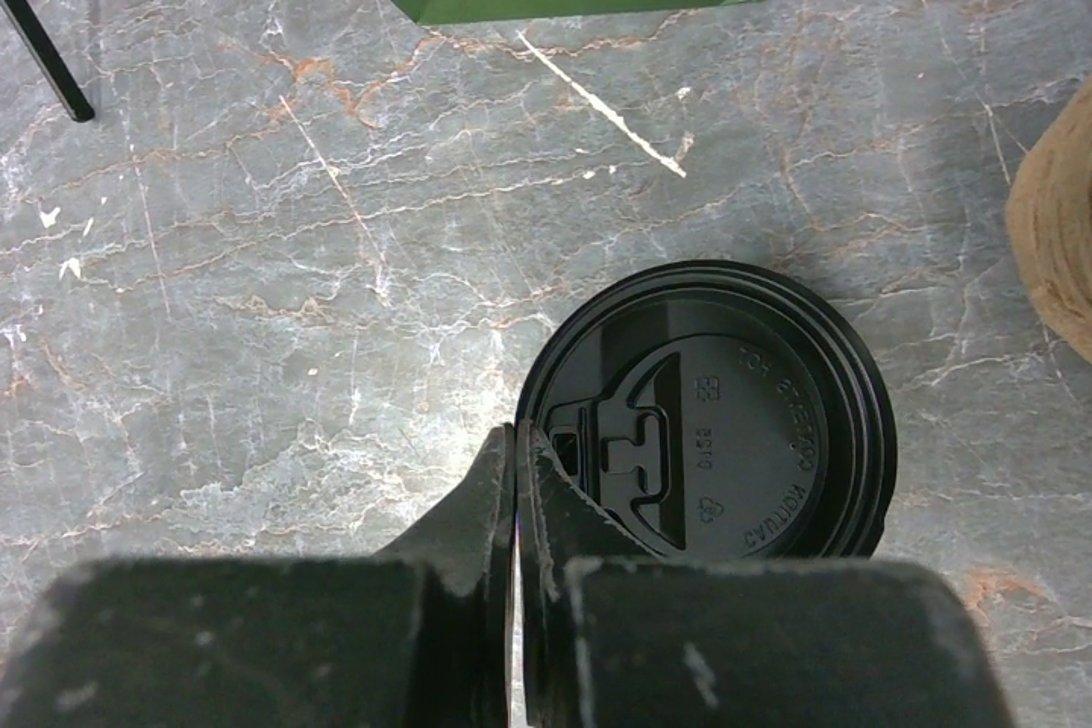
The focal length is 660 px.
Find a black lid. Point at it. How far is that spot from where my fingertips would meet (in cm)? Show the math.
Where the fingertips would meet: pixel (517, 440), depth ≈ 15.0 cm
Black lid: pixel (704, 398), depth ≈ 16.4 cm
Ahead = object depth - fingertip depth = 16.4 - 15.0 = 1.4 cm
Right of the fingertips ≈ 4.7 cm
Down from the fingertips ≈ -0.9 cm
Distance = sqrt(ahead^2 + right^2 + down^2) = sqrt(1.4^2 + 4.7^2 + (-0.9)^2) = 5.0 cm
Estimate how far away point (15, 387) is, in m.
0.278
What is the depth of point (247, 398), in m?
0.238
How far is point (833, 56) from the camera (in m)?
0.173
